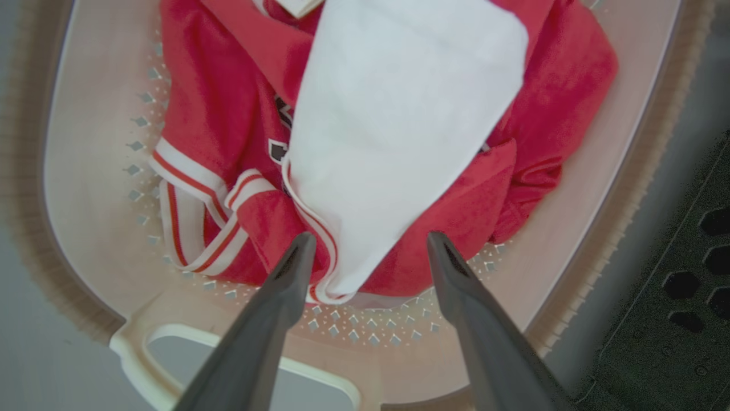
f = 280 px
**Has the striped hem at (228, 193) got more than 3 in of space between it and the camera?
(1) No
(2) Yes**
2

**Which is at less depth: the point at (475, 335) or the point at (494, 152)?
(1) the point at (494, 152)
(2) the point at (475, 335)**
2

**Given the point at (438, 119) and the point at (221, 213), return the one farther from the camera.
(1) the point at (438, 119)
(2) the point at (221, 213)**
2

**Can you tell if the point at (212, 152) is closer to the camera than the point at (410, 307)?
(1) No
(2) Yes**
2

